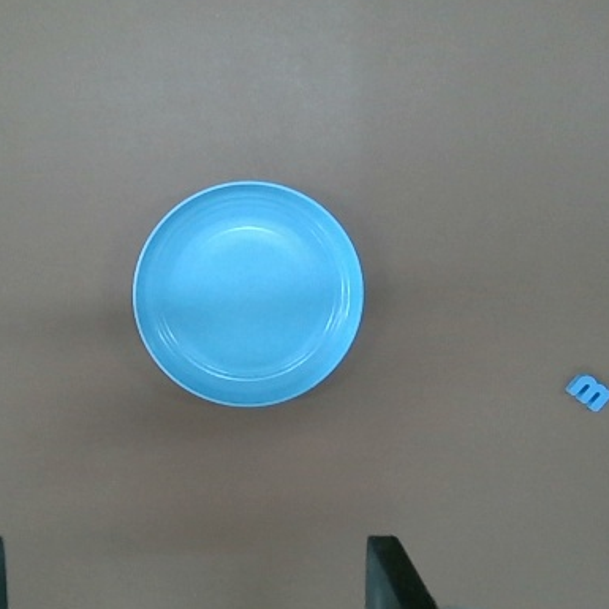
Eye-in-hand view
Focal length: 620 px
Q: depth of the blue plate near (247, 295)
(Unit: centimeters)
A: 54.3
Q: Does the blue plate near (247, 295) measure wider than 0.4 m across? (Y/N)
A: N
